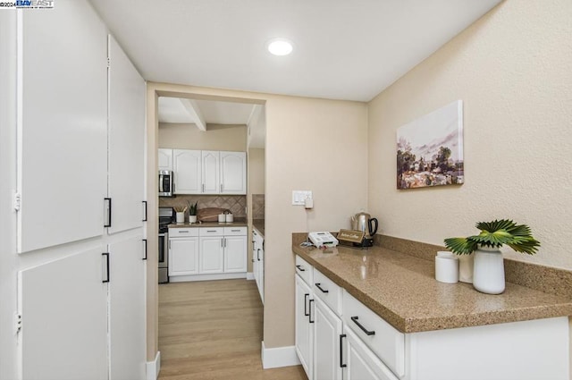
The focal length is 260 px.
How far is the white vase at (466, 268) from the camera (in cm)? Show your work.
Edges: (466, 254), (466, 283)
Actual span ≈ 12.9 cm
Span in pixels = 283 - 254 = 29 px
Distance from the camera = focal length × actual span / span in pixels = 260 × 12.9 / 29 = 115.7 cm
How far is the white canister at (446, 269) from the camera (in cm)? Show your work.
Edges: (446, 251), (446, 283)
Actual span ≈ 14.7 cm
Span in pixels = 283 - 251 = 32 px
Distance from the camera = focal length × actual span / span in pixels = 260 × 14.7 / 32 = 119.4 cm
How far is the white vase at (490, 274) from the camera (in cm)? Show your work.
Edges: (489, 248), (489, 294)
Actual span ≈ 18.2 cm
Span in pixels = 294 - 248 = 46 px
Distance from the camera = focal length × actual span / span in pixels = 260 × 18.2 / 46 = 102.9 cm
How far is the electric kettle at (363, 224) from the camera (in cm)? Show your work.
Edges: (351, 224), (378, 224)
Actual span ≈ 22.6 cm
Span in pixels = 378 - 351 = 27 px
Distance from the camera = focal length × actual span / span in pixels = 260 × 22.6 / 27 = 217.6 cm
